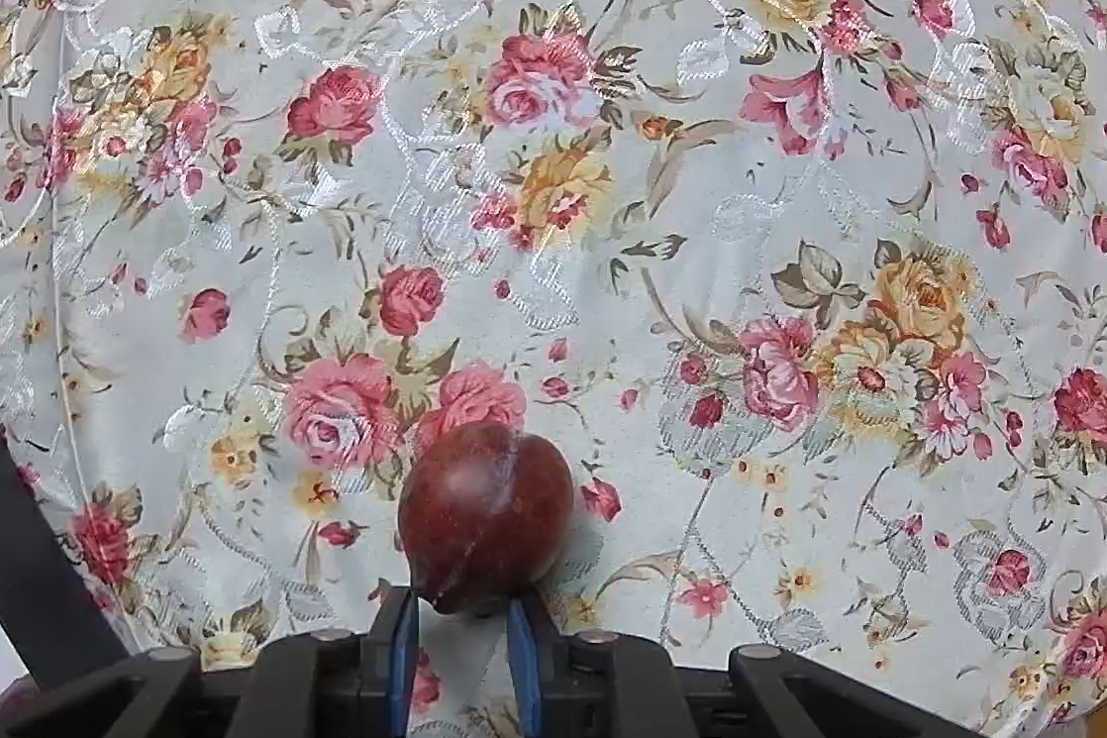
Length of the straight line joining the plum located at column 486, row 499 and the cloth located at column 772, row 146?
0.11 m
